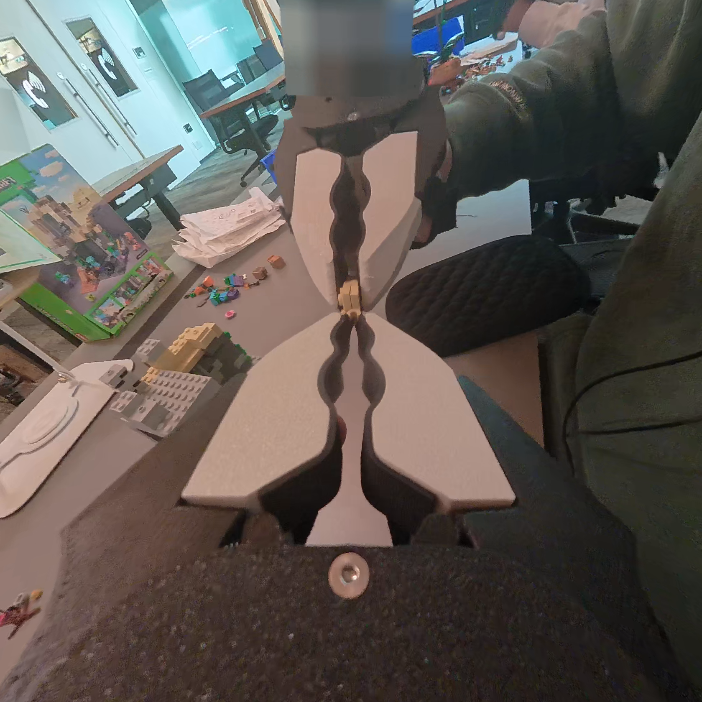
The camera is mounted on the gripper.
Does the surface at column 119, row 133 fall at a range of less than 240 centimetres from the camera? no
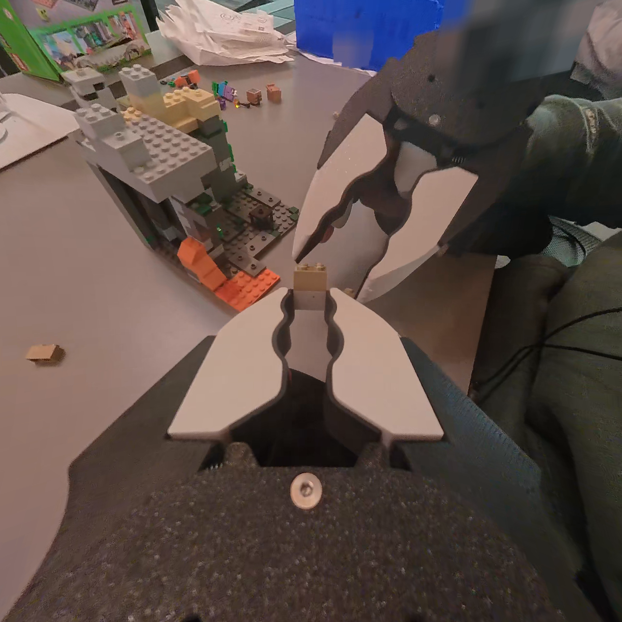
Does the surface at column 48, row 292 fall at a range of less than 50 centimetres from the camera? yes
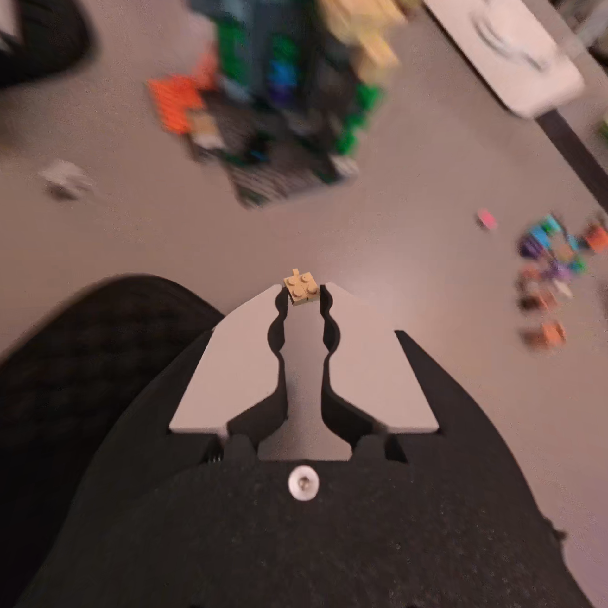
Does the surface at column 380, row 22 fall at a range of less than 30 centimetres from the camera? yes
